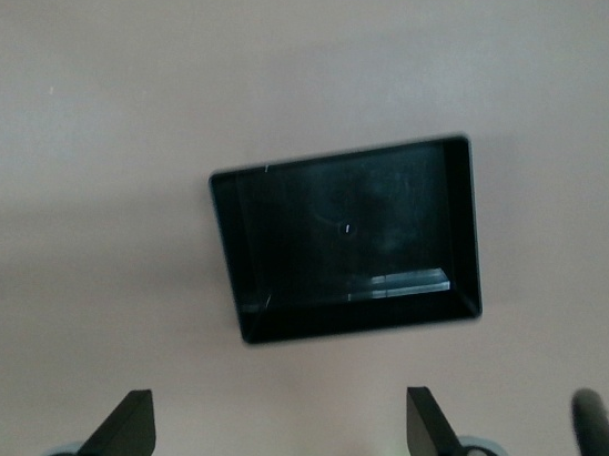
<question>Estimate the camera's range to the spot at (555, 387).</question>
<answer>66.8 cm</answer>
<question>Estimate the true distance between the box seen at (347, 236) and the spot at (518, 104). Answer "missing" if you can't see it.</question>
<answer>29.7 cm</answer>
